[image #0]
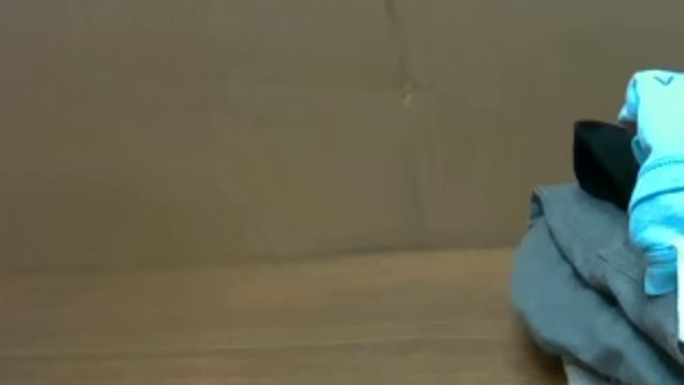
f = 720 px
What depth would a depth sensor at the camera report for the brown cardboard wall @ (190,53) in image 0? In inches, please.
around 24.7 inches
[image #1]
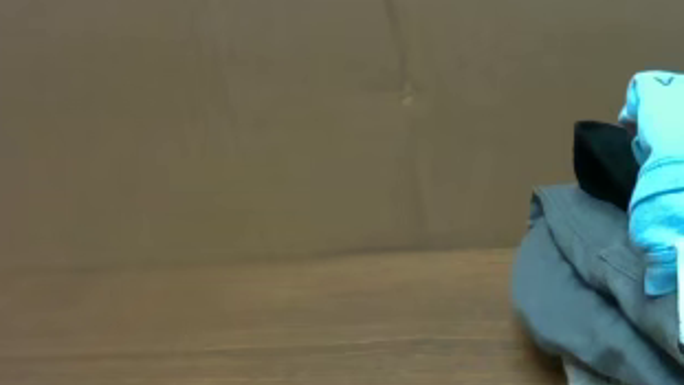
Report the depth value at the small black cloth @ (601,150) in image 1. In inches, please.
around 17.4 inches
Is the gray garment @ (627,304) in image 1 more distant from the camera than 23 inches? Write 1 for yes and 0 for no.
0
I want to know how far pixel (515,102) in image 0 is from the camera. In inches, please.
around 22.9 inches
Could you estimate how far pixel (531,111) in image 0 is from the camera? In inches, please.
around 22.9 inches
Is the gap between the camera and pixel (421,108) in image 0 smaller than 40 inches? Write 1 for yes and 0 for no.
1
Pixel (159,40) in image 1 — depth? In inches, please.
around 24.7 inches
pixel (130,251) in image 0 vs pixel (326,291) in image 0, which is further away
pixel (130,251) in image 0
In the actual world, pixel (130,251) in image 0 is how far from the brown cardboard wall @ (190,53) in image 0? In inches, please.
around 8.3 inches
